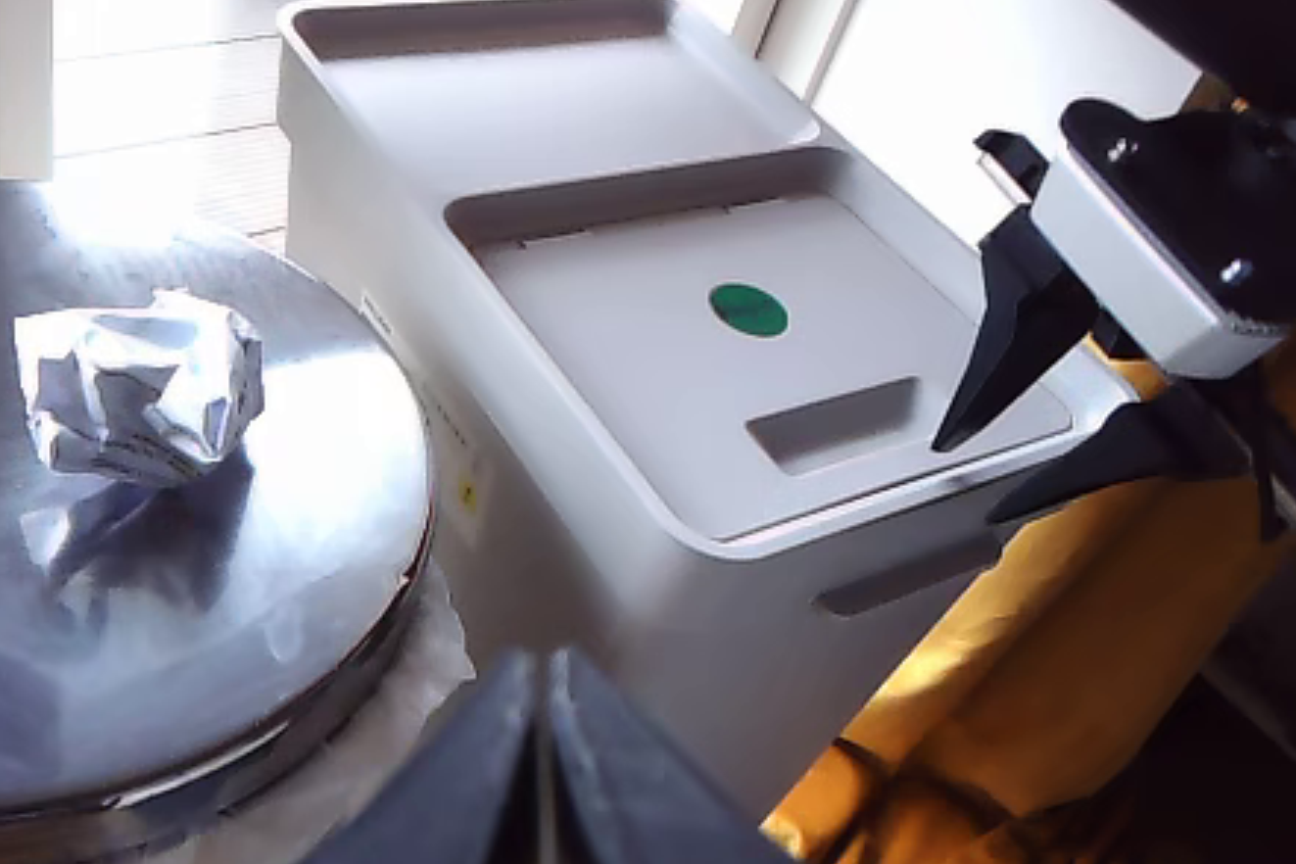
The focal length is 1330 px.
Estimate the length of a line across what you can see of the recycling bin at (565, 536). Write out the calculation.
Real span ~ 38.8 cm
Edge pixels: (280, 72), (932, 625)
Span in pixels = sqrt((932 - 280)**2 + (625 - 72)**2) = 855 px
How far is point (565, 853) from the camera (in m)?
0.114
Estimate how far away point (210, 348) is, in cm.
41.4
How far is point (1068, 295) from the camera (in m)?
0.444
